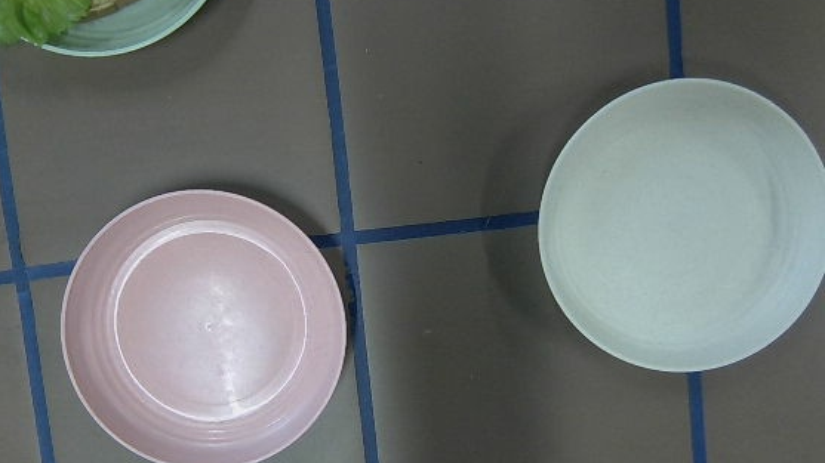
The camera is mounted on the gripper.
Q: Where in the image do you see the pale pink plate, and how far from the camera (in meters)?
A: (205, 329), 0.505 m
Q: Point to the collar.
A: No collar in this image
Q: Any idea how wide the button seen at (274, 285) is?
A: Not visible
